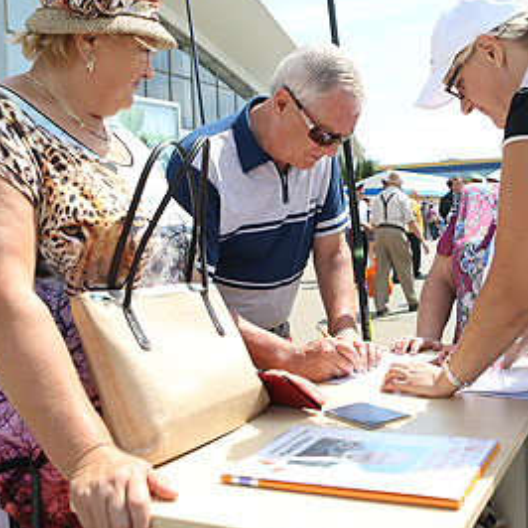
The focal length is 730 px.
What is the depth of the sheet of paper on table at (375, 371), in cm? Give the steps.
Endpoints: (327, 384), (436, 353)
Actual size ≈ 30.0 cm
Size in pixels = √((436 − 327)² + (384 − 353)²) = 113 px
Depth = focal length × actual size / size in pixels = 730 × 30.0 / 113 = 193.8 cm
